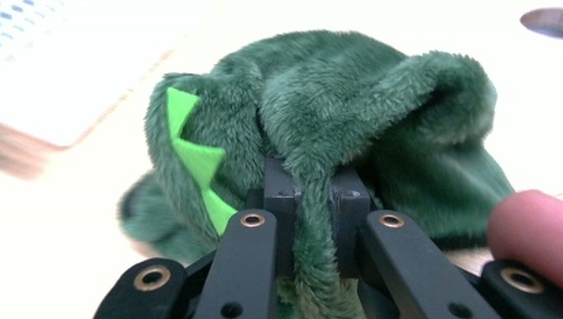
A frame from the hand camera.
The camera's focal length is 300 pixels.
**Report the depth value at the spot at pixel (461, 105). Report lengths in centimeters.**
That's 8.4 cm.

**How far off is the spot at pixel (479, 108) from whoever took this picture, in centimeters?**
8.4 cm from the camera.

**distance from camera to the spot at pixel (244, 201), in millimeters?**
99 mm from the camera.

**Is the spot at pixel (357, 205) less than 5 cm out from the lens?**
No.

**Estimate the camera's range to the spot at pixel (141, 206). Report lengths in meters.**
It's roughly 0.184 m from the lens.

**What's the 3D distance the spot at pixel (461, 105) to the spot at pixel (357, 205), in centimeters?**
Close to 4.2 cm.

